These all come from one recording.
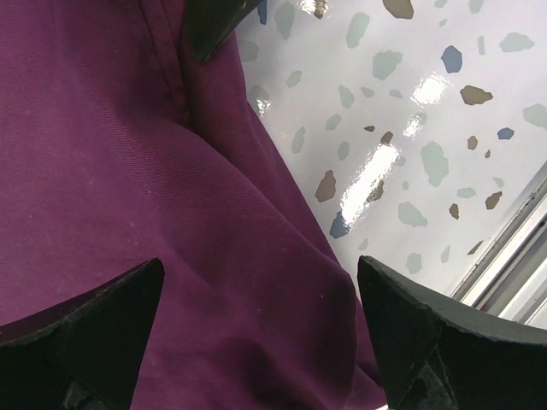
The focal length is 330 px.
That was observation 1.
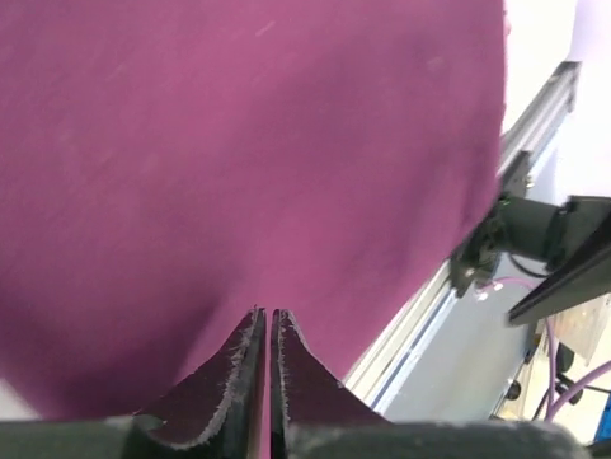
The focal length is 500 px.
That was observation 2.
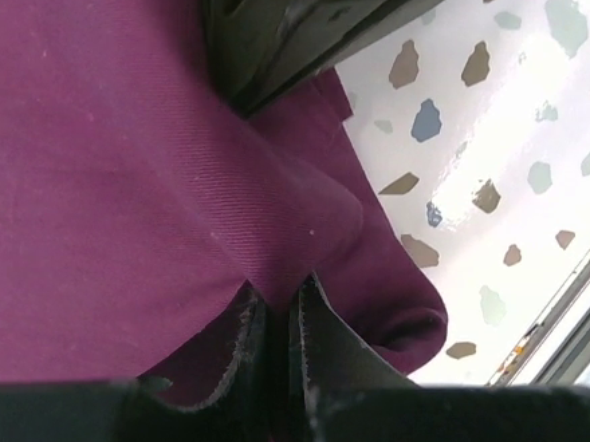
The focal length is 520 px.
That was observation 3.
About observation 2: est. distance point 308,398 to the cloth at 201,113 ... 8.5 cm
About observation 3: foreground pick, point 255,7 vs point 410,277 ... Point 255,7
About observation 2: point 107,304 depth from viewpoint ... 12.6 cm
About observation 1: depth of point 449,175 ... 21.1 cm
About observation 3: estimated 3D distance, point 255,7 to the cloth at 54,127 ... 10.7 cm
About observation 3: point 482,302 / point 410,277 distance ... 6.7 cm
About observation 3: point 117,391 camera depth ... 3.5 cm
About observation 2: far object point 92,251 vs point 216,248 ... Point 216,248
